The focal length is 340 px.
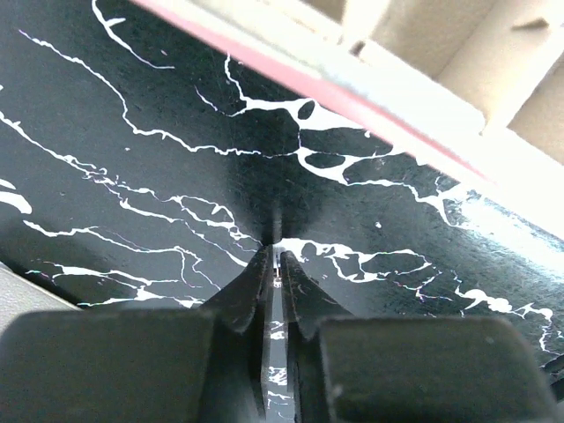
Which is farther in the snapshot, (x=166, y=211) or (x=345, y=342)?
(x=166, y=211)

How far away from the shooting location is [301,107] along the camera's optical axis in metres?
0.116

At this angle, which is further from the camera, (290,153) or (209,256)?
(209,256)

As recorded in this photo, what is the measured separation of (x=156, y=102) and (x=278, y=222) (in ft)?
0.209

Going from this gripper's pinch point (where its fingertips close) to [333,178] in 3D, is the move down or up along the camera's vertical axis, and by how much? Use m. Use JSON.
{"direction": "up", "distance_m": 0.033}

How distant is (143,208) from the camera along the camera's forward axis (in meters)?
0.138

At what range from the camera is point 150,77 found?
0.364 feet

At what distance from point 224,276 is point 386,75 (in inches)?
5.41

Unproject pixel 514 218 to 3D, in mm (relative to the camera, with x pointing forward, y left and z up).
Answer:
(141, -96, -1)

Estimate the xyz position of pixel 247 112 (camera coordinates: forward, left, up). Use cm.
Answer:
(11.7, 1.2, 3.5)

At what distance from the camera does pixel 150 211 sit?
5.48 inches

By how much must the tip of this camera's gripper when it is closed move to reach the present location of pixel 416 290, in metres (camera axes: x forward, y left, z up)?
(0.015, -0.066, -0.017)

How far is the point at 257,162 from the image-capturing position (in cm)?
12.8

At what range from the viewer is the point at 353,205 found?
0.452 feet

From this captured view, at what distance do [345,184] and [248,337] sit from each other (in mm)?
78

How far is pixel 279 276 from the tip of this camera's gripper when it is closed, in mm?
12

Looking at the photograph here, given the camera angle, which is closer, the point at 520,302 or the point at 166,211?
the point at 166,211

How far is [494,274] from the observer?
0.159 m

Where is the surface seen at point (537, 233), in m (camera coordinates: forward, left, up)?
(0.145, -0.108, -0.008)

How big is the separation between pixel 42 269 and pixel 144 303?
4.8cm

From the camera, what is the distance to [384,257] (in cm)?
15.3

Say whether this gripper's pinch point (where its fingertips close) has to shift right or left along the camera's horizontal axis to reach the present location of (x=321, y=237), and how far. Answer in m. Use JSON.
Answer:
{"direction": "right", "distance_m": 0.018}

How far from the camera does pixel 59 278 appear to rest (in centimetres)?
16.0

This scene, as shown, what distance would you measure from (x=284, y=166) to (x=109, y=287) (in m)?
0.105

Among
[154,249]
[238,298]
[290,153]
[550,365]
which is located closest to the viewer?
[550,365]

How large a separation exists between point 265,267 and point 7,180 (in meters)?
0.106

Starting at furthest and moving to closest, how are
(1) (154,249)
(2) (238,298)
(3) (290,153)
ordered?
1. (1) (154,249)
2. (3) (290,153)
3. (2) (238,298)
